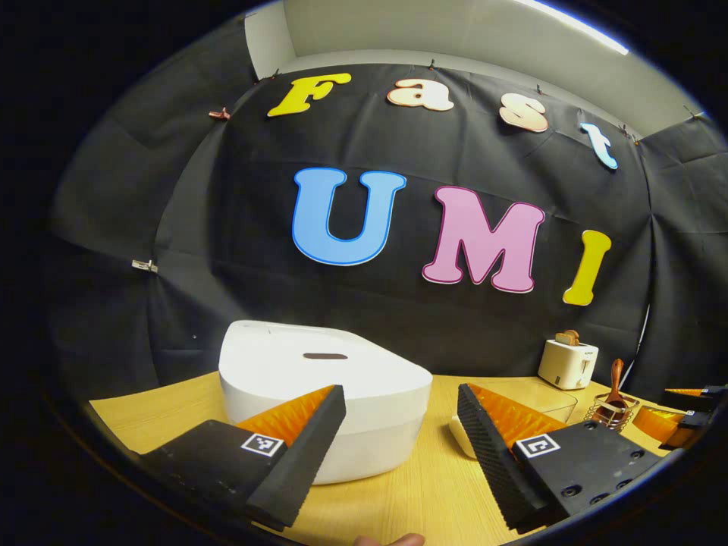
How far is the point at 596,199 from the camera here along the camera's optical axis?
50.9 cm

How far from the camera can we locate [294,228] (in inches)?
26.16

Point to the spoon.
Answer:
(614, 379)

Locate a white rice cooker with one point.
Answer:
(327, 379)

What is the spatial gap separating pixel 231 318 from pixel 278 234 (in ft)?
1.143

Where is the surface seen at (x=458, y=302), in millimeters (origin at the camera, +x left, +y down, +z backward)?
(-264, 96, -640)

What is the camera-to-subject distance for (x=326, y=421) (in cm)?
10.1

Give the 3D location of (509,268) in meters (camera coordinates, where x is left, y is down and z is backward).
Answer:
(-0.407, -0.016, -0.593)

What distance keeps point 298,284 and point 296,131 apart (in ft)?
1.919

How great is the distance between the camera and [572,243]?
550mm

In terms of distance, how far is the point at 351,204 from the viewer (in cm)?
64.7

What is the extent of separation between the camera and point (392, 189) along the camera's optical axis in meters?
0.630

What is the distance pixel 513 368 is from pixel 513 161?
2.537 ft

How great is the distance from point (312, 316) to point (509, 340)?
613 mm

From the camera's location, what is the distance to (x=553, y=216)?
0.566 m

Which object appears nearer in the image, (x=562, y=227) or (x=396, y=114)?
(x=562, y=227)

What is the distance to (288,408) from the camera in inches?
4.11
